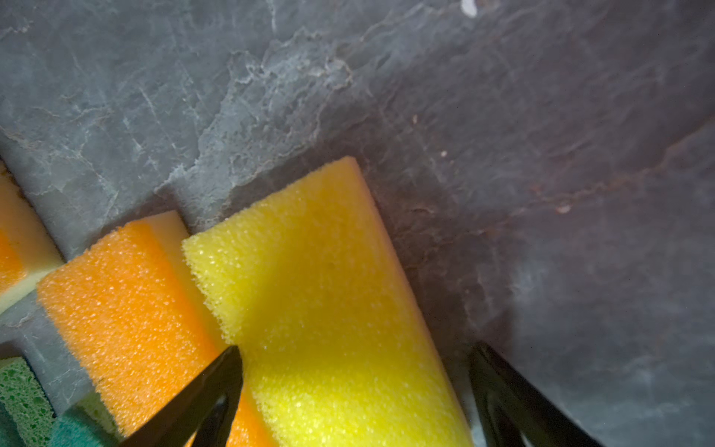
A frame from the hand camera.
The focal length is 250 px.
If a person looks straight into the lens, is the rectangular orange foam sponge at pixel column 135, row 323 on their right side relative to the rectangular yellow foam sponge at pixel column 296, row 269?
Yes.
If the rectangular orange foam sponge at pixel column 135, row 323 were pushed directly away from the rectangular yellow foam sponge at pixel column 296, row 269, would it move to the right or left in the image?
Left.
